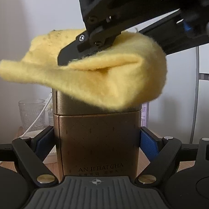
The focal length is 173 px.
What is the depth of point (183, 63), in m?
0.645
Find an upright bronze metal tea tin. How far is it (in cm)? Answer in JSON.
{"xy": [97, 141], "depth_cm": 11.1}
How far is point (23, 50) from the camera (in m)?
0.487
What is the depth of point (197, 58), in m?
0.663
